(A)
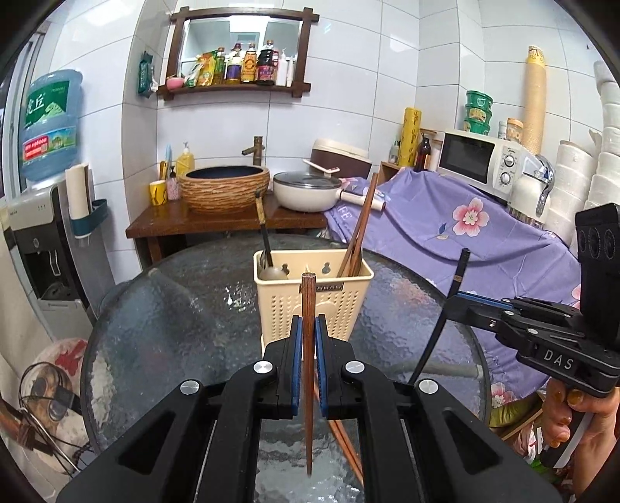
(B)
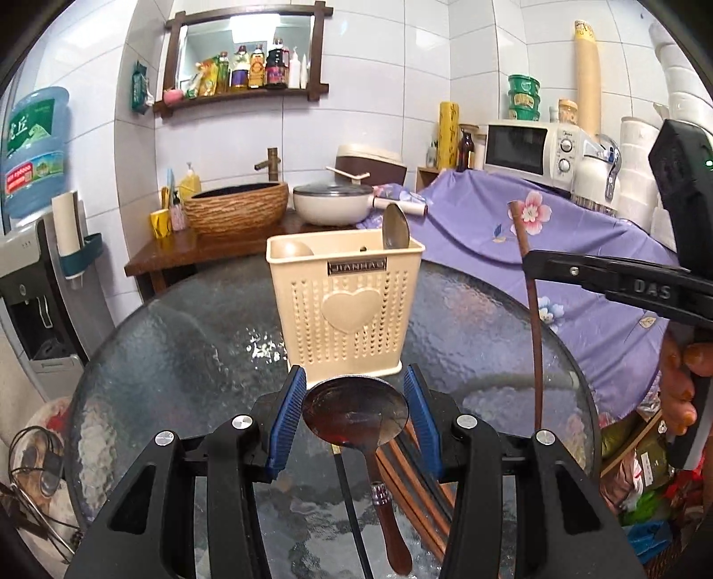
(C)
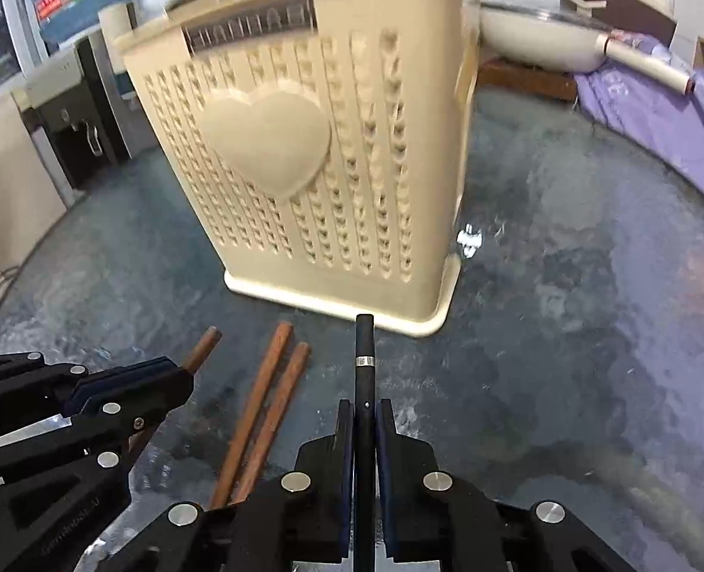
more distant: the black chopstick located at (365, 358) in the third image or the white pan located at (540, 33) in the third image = the white pan
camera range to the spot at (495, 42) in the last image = 22.1in
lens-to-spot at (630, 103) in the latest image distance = 17.8in
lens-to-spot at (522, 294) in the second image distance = 26.6in
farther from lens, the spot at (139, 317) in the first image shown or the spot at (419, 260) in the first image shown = the spot at (419, 260) in the first image shown
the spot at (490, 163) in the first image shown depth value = 27.1in
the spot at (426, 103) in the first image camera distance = 41.8in
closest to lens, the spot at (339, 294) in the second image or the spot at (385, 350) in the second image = the spot at (339, 294) in the second image
